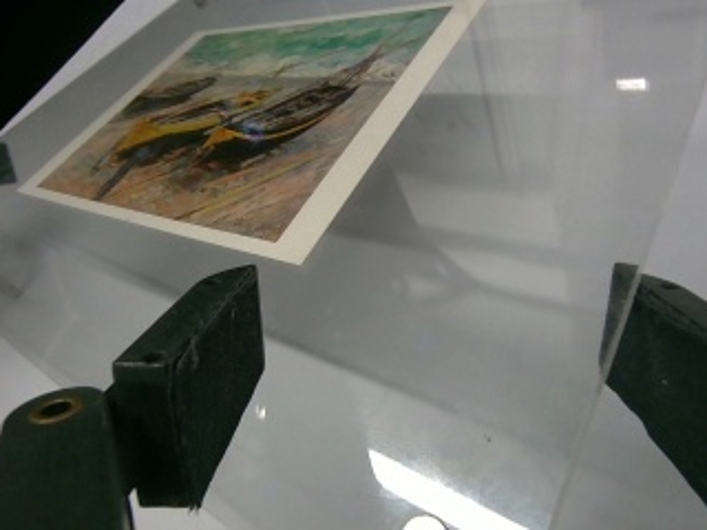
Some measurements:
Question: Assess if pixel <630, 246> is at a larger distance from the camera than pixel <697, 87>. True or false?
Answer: False

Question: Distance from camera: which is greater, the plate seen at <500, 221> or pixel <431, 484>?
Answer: The plate seen at <500, 221>

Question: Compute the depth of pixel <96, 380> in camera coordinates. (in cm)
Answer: Approximately 22.4 centimeters

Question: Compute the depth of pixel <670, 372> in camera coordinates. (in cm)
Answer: Approximately 7.5 centimeters

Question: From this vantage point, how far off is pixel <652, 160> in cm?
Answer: Approximately 15.5 centimeters

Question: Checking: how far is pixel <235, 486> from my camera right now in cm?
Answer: Approximately 16.6 centimeters

